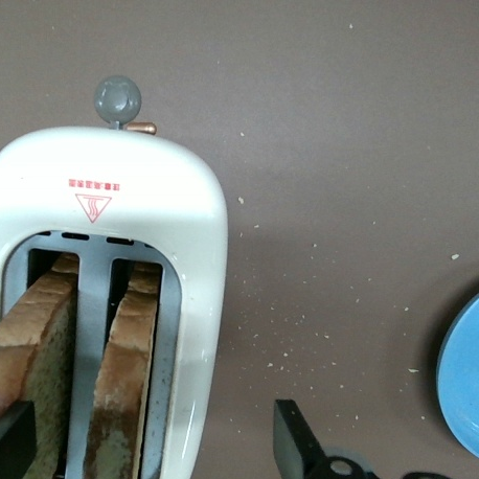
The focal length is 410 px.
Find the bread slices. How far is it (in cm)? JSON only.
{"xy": [124, 387], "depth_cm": 14.5}
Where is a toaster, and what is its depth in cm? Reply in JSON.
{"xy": [104, 166], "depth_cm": 18.6}
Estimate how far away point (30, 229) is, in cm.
19.1
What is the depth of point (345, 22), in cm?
32.2
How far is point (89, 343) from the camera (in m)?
0.21
